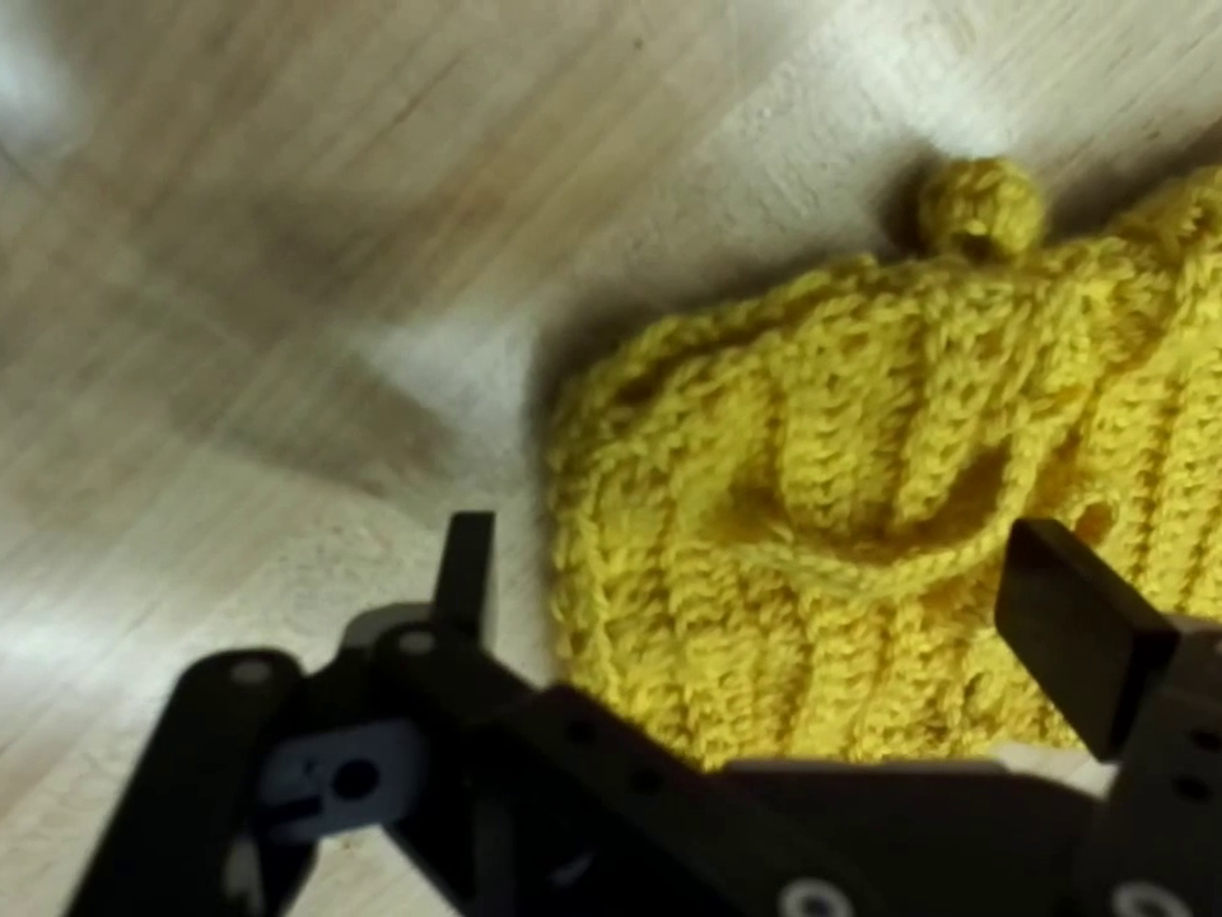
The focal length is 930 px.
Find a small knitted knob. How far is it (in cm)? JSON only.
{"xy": [980, 210], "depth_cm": 16.4}
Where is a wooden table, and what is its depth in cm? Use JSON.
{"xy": [279, 534], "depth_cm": 16.1}
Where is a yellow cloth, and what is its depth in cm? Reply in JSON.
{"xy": [811, 661], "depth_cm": 19.3}
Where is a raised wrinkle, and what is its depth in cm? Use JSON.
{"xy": [876, 573], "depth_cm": 18.0}
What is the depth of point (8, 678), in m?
0.16
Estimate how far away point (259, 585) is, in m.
0.16
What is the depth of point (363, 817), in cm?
11.5
